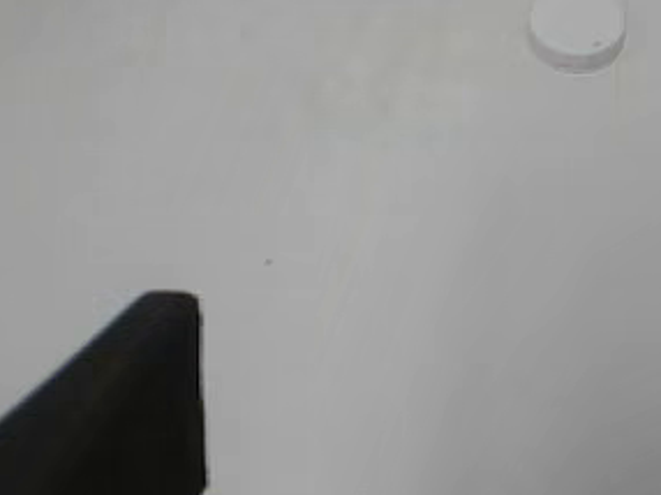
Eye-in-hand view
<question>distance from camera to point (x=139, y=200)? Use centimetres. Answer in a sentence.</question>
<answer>The depth of point (x=139, y=200) is 42.1 cm.</answer>
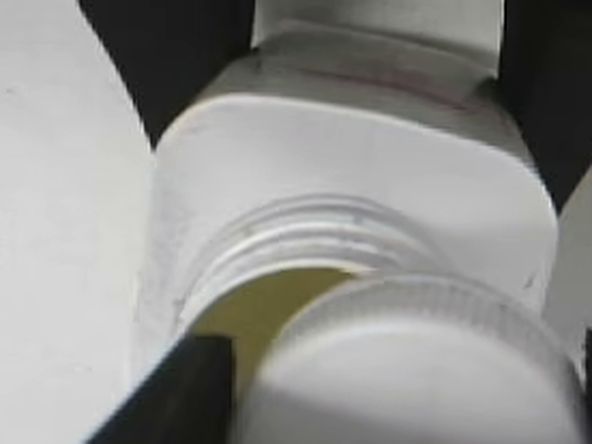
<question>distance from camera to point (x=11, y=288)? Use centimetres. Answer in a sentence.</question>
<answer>The depth of point (x=11, y=288) is 25.7 cm.</answer>
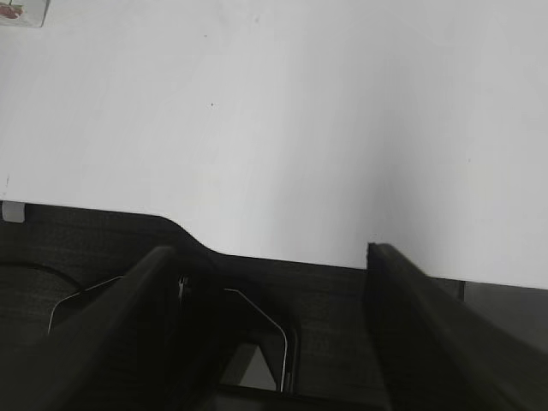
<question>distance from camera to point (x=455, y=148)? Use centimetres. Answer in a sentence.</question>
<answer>The depth of point (x=455, y=148) is 31.8 cm.</answer>
